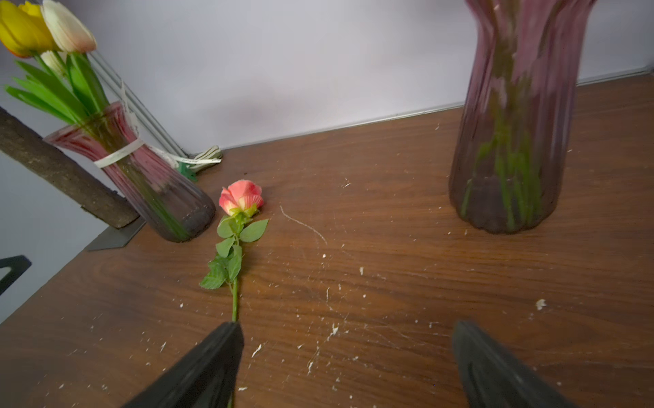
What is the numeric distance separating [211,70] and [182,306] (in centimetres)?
51.4

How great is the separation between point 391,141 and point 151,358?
1.593 feet

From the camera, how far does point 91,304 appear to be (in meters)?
0.419

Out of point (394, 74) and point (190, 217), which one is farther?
point (394, 74)

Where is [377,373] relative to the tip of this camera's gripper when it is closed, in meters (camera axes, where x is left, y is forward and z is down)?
(-0.038, 0.107, 0.090)

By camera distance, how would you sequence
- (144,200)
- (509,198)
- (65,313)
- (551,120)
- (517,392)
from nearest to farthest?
(517,392), (551,120), (509,198), (144,200), (65,313)

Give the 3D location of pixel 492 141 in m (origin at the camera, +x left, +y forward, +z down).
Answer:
(-0.136, 0.197, -0.050)

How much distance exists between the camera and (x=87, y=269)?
51.7cm

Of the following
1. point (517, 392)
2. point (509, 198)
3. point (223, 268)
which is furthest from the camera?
point (223, 268)

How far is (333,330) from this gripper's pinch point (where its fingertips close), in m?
0.163

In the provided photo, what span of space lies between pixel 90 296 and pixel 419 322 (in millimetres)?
592

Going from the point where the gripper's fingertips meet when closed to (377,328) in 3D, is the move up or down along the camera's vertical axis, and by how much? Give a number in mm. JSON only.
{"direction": "down", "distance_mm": 65}

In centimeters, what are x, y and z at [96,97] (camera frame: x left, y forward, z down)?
(31.6, 30.5, -13.3)

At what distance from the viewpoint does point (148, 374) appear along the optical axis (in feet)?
0.917

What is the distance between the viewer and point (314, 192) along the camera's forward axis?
422mm

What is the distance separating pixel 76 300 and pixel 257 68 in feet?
1.897

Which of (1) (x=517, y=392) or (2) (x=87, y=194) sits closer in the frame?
(1) (x=517, y=392)

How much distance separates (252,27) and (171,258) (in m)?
0.460

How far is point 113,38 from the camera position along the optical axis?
579 mm

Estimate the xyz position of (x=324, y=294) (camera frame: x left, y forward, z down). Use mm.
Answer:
(11, 272, 101)

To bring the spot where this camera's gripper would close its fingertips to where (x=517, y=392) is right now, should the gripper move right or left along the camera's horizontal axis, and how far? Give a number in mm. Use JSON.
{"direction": "right", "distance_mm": 48}

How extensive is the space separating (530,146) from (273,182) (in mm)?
425

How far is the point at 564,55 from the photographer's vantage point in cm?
15.1

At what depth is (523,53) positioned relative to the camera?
150 mm

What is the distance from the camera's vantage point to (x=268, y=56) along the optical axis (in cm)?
50.8

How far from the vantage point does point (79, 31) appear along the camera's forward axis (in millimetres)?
267

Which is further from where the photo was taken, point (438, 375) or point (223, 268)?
point (223, 268)
